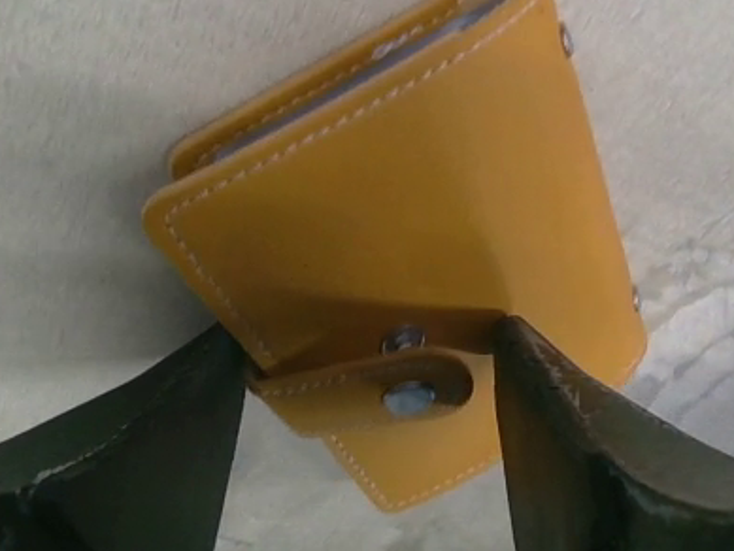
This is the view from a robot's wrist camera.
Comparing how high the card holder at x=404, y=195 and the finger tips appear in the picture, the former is higher.
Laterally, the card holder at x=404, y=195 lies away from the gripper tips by 0.8 centimetres right.
